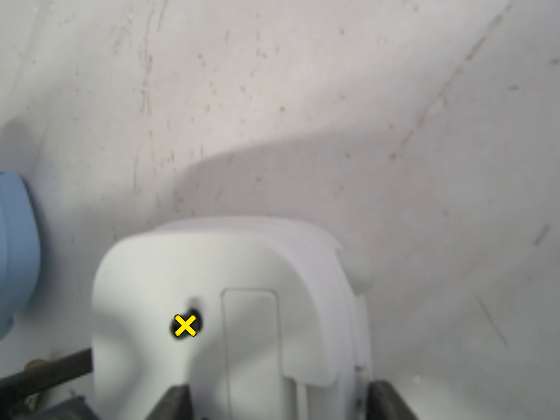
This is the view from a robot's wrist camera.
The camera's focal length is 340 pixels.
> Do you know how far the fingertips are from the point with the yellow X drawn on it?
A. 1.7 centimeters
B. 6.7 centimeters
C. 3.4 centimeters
C
